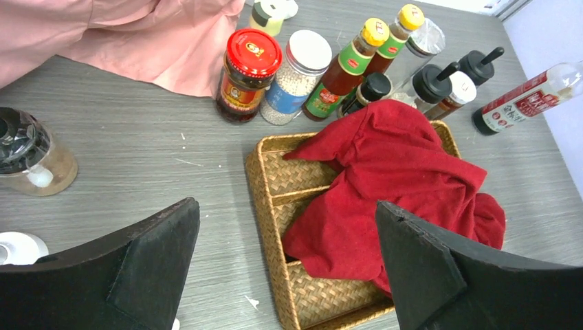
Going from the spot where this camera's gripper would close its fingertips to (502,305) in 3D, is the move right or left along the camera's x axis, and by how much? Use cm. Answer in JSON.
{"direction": "right", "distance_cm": 4.5}

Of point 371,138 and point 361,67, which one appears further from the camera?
point 371,138

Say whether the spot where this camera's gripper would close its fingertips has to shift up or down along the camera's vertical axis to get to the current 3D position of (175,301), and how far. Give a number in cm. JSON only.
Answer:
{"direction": "down", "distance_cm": 3.6}

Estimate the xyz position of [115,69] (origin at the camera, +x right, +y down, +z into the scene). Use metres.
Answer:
(-0.251, -0.138, 0.419)

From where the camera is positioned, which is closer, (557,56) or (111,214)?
(111,214)

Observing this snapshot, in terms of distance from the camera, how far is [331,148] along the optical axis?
41.7 cm

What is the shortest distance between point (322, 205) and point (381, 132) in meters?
0.133

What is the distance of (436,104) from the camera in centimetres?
53.8

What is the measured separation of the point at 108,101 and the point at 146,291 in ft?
1.288

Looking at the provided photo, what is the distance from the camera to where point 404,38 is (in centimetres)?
39.8

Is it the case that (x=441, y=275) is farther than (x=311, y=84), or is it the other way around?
(x=311, y=84)

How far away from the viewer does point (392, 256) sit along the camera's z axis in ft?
0.401

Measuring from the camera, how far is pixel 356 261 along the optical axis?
1.158 ft

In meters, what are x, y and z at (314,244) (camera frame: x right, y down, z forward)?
(0.029, 0.096, 0.370)

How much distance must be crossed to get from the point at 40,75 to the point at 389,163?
0.471 meters

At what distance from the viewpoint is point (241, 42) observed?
340 millimetres

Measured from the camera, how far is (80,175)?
0.364 metres

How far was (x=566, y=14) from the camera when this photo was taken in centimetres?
72.1

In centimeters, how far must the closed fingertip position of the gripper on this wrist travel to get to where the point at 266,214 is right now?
23.1

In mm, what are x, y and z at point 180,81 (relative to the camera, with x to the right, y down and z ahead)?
(-165, -127, 440)

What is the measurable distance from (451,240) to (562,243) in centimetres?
74.4

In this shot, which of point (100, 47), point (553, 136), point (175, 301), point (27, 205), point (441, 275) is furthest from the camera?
point (553, 136)

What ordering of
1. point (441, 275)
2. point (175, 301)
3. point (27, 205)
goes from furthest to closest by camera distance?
point (27, 205)
point (175, 301)
point (441, 275)

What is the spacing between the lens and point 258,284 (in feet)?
1.281

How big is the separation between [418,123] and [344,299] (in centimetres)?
26.7

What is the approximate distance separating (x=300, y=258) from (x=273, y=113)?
0.702 feet

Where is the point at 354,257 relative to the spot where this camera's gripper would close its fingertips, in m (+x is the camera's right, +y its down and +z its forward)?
(0.078, 0.090, 0.204)
